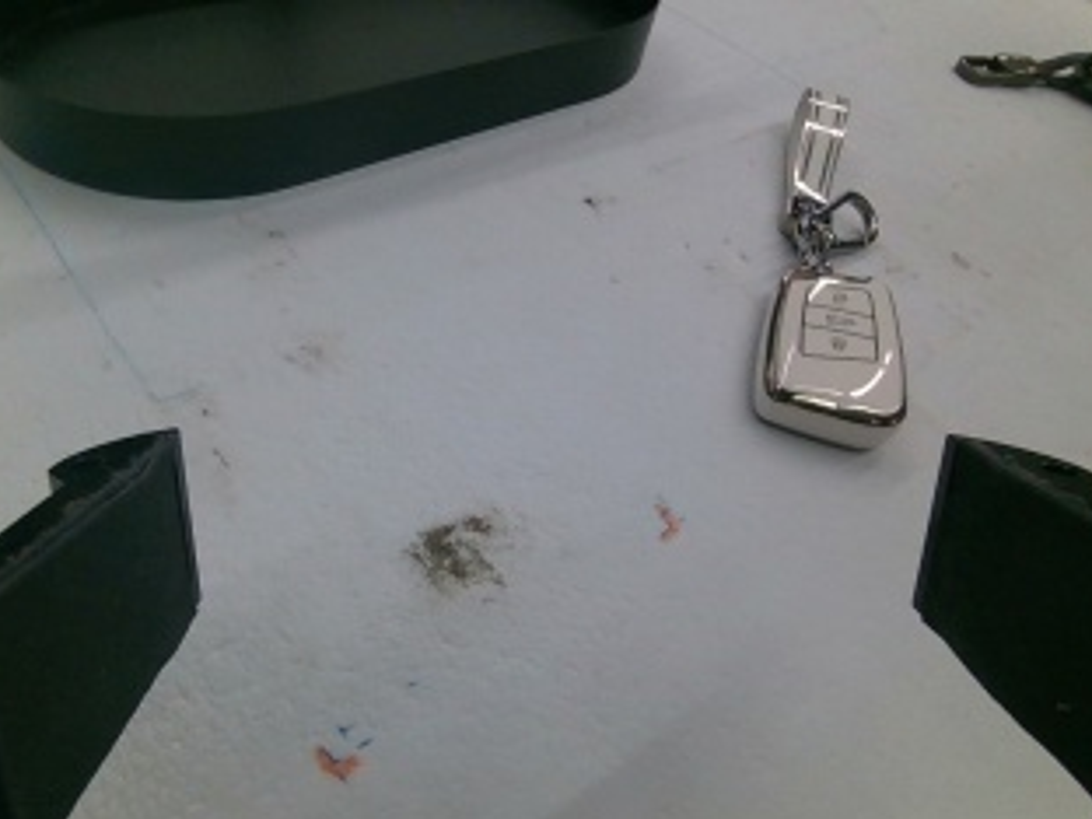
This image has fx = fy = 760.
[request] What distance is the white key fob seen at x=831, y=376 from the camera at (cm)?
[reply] Looking through the camera, the white key fob seen at x=831, y=376 is about 21.6 cm away.
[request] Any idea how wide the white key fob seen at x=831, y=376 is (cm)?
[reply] The width of the white key fob seen at x=831, y=376 is 4.1 cm.
